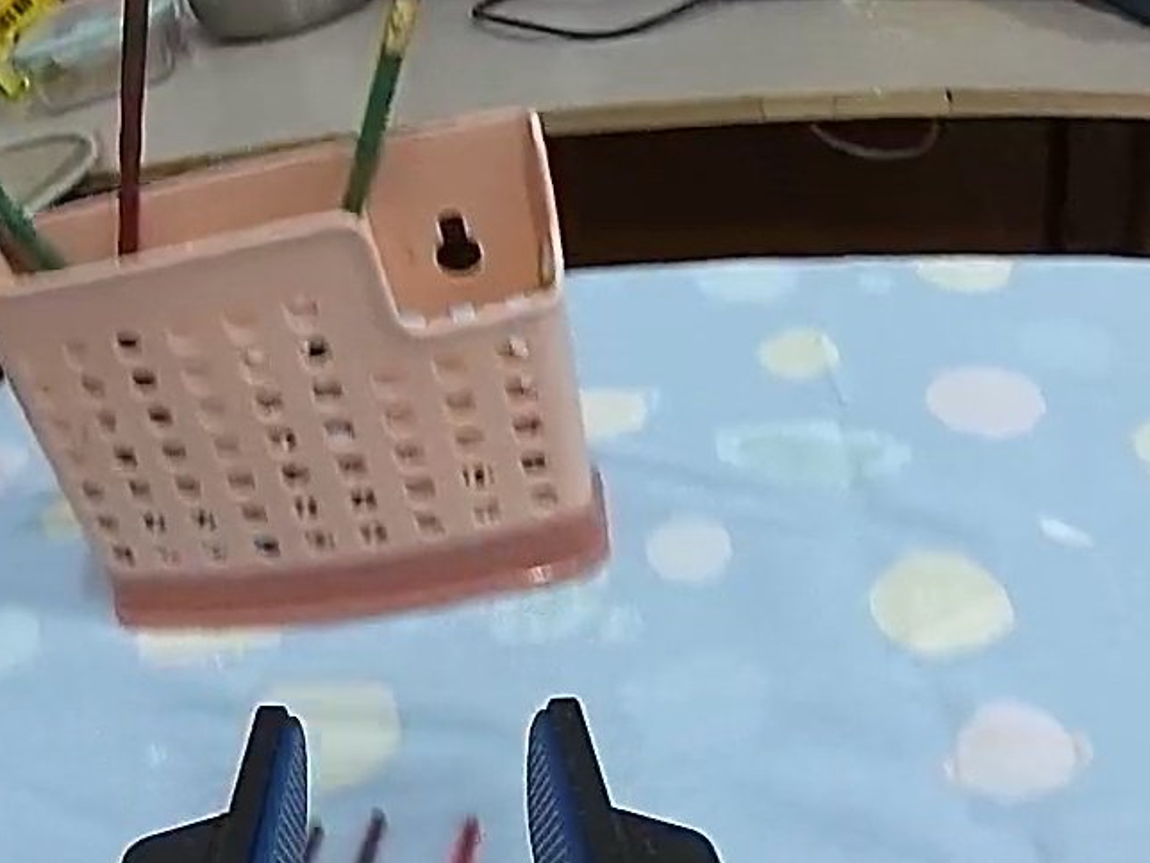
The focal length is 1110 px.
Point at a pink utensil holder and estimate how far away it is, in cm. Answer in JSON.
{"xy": [302, 410], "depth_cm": 33.9}
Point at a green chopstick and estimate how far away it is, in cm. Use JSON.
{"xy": [402, 15], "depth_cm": 32.1}
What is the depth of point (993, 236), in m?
0.729
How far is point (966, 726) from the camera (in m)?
0.286
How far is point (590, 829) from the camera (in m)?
0.094
